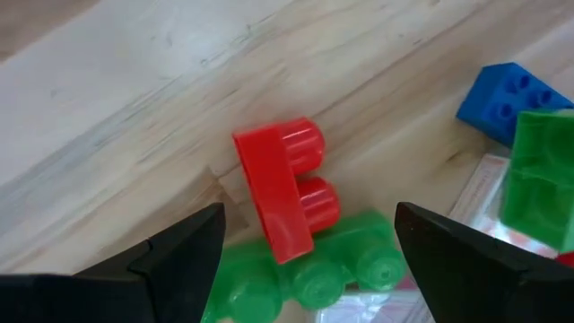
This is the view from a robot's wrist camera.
### How should I move — left/right, up/down — so the gripper aims at the small red brick located at (x=286, y=187) (centimeters)? Return JSON. Count right and down as positive.
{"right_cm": -1.1, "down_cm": -0.2}

### How big is the gap between the gripper tips and the green brick located at (x=305, y=274) (centimeters)? Return JSON.
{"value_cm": 4.4}

### Camera distance of the small red brick located at (x=286, y=187) (centimeters)? Return JSON.
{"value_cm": 12.8}

